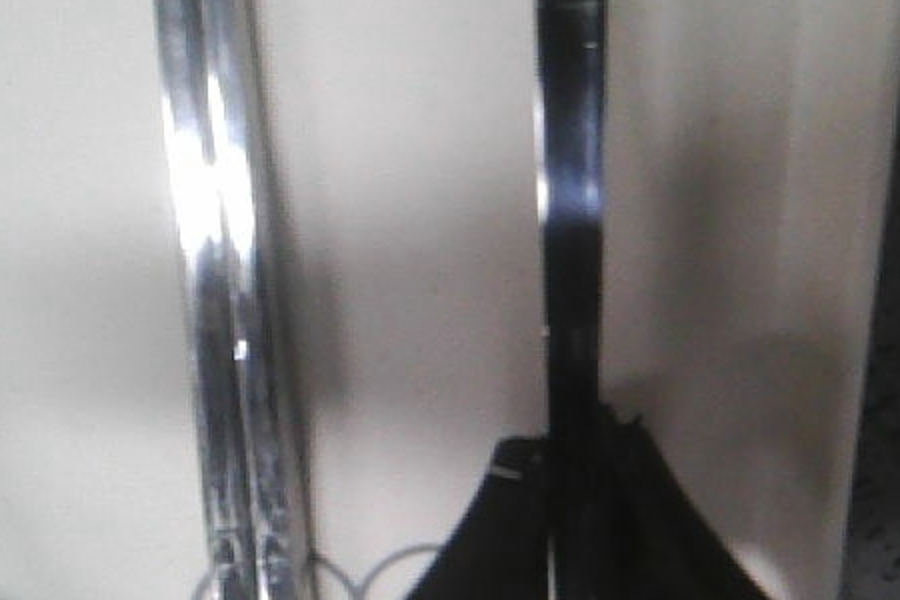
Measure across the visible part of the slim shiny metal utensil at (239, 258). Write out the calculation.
Physical span ≈ 1.1 cm
Endpoints: (182, 264), (273, 255)
Span in the image = √((273 − 182)² + (264 − 255)²) = 91 px
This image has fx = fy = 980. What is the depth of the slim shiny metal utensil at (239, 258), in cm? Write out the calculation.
Depth = focal length × physical span ÷ span in the image = 980 × 1.1 ÷ 91 = 11.8 cm
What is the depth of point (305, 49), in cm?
11.3
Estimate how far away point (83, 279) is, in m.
0.12
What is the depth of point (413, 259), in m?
0.12
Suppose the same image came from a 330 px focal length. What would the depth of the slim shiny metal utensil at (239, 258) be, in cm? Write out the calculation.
Depth = focal length × physical span ÷ span in the image = 330 × 1.1 ÷ 91 = 4.0 cm
